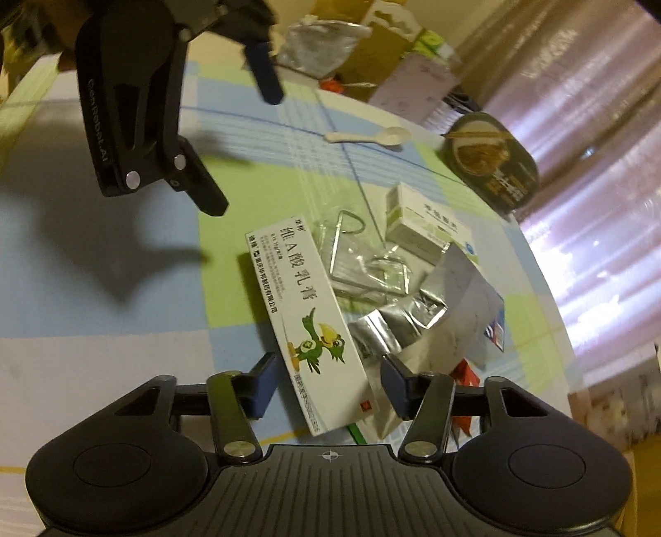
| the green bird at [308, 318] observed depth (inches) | 6.1 |
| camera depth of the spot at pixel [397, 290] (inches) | 9.8 |
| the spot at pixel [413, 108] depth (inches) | 45.0 |
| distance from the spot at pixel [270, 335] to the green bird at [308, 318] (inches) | 1.2 |
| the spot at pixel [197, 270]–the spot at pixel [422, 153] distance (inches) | 15.7 |
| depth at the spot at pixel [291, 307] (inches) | 6.2 |
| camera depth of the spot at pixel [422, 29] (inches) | 41.4 |
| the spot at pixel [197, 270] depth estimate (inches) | 6.5 |
